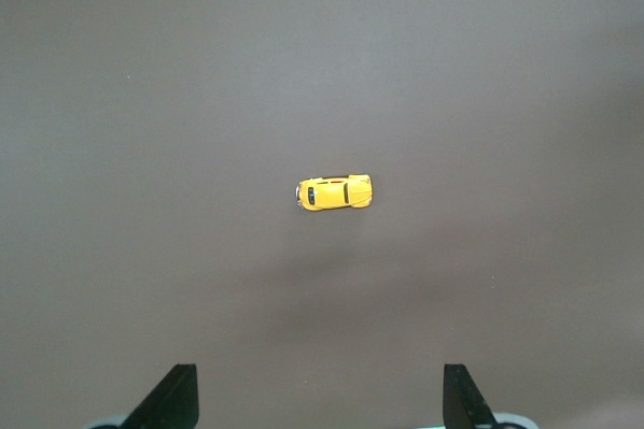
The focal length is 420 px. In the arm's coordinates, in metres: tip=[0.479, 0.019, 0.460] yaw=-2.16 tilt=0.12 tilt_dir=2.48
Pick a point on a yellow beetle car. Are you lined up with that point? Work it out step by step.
Yellow beetle car: pixel (324, 192)
Going straight down, the gripper lands at: (343, 194)
Gap right in the image ≈ -0.026 m
Gap up in the image ≈ 0.002 m
Image right, in the arm's axes = (cos(yaw), sin(yaw)) = (cos(-2.16), sin(-2.16)) = (-0.556, -0.831)
Image up, in the arm's axes = (-sin(yaw), cos(yaw)) = (0.831, -0.556)
Move = gap right · image right + gap up · image up = -0.026 · (-0.556, -0.831) + 0.002 · (0.831, -0.556) = (0.016, 0.020) m
Goal = tip + move = (0.479, 0.019) + (0.016, 0.020) = (0.495, 0.039) m
Distance to move = √(0.016² + 0.020²) = 0.026 m
Lined up (within 0.02 m)? 0.026 ≥ 0.02, so no
